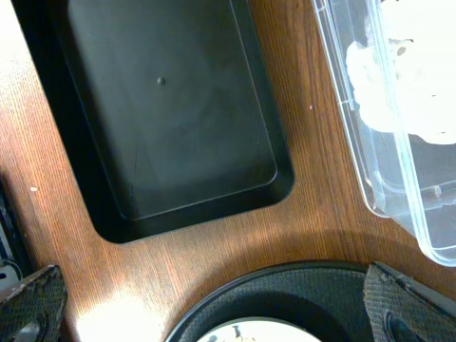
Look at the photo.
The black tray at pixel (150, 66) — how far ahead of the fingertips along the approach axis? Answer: 23.8 cm.
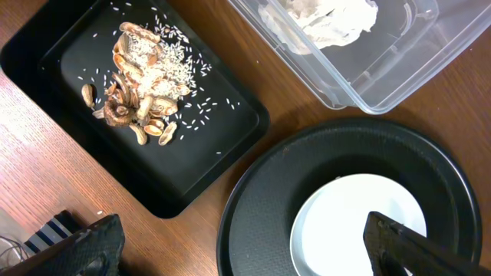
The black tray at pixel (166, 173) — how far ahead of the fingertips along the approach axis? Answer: 20.9 cm.
